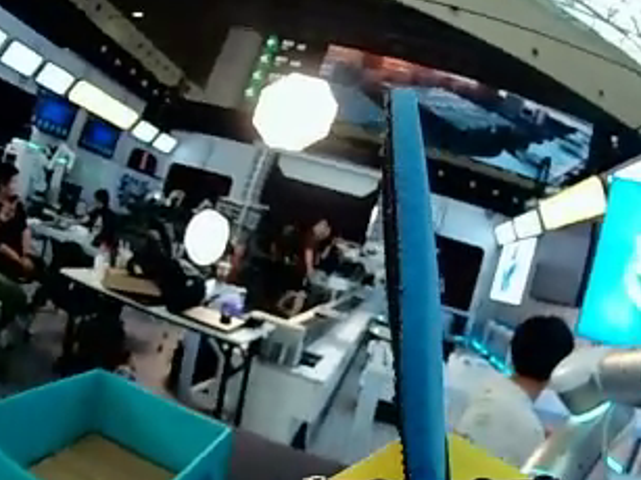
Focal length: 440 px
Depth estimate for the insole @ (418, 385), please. Roughly 3.1 inches from the viewpoint.
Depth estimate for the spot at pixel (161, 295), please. Roughly 84.6 inches from the viewpoint.
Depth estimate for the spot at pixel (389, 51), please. Roughly 235.8 inches from the viewpoint.
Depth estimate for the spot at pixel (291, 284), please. Roughly 205.6 inches from the viewpoint.
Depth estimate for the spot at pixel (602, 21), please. Roughly 164.2 inches from the viewpoint.
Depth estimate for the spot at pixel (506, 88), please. Roughly 222.2 inches from the viewpoint.
